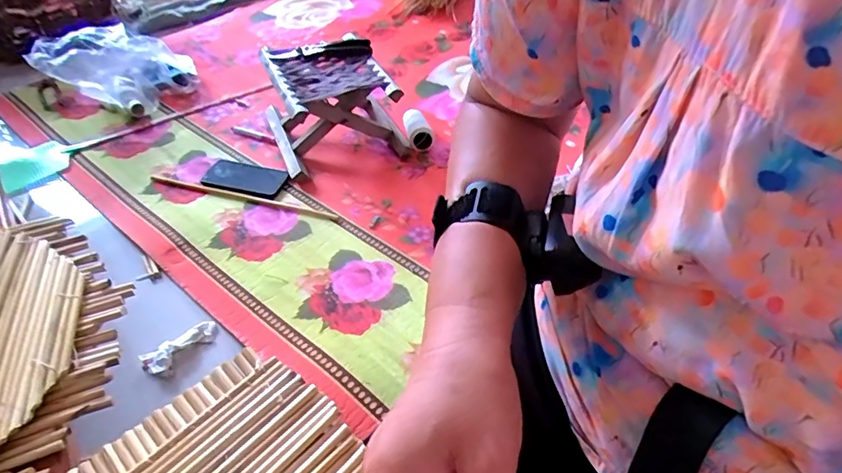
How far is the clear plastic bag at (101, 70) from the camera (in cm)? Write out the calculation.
Edge pixels: (25, 55), (198, 81)
Real size parallel to the image plane ≈ 39.4 cm
Apparent size = √((198 − 25)² + (81 − 55)²) = 175 px
Focal length ≈ 510 px
Depth = focal length × real size / apparent size = 510 × 39.4 / 175 = 114.8 cm
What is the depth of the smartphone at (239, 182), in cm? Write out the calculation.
Edge pixels: (207, 170), (284, 186)
Real size parallel to the image plane ≈ 15.7 cm
Apparent size = √((284 − 207)² + (186 − 170)²) = 79 px
Depth = focal length × real size / apparent size = 510 × 15.7 / 79 = 101.4 cm
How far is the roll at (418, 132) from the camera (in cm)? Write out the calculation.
Edge pixels: (406, 110), (427, 149)
Real size parallel to the image plane ≈ 9.6 cm
Apparent size = √((427 − 406)² + (149 − 110)²) = 44 px
Depth = focal length × real size / apparent size = 510 × 9.6 / 44 = 111.3 cm
